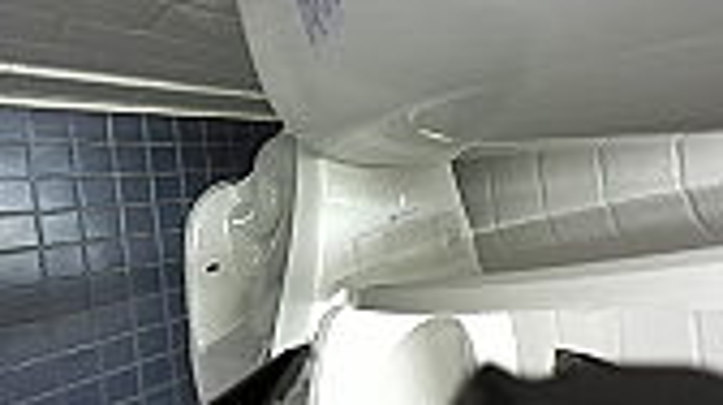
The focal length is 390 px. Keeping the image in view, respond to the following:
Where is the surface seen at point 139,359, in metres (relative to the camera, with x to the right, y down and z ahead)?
(-0.349, 0.237, 0.619)

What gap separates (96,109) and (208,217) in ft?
0.786

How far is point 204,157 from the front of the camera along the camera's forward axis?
2.357 feet

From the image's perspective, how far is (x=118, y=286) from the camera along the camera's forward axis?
1.990 ft

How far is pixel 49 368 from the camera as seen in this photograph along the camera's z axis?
0.545m

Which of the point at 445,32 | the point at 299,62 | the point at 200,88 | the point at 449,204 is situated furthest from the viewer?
the point at 200,88

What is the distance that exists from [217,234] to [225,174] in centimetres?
12.3

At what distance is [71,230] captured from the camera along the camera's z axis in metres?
0.572

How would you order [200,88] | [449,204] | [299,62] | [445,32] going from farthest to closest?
1. [200,88]
2. [449,204]
3. [299,62]
4. [445,32]

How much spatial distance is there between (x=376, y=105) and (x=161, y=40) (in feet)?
1.107

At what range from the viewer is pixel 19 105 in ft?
1.774

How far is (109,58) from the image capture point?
48.4cm

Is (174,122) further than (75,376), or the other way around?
(174,122)

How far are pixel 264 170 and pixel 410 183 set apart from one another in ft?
0.853

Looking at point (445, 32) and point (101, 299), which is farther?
point (101, 299)

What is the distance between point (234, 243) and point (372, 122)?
490mm

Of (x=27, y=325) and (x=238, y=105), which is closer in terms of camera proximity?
(x=27, y=325)

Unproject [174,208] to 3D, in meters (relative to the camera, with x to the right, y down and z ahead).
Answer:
(-0.319, -0.007, 0.675)

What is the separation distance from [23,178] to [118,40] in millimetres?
264

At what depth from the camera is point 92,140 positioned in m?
0.598

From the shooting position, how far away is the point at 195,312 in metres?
0.660

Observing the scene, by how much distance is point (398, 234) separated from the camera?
436 mm

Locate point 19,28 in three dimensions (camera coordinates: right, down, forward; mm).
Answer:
(-336, -185, 382)
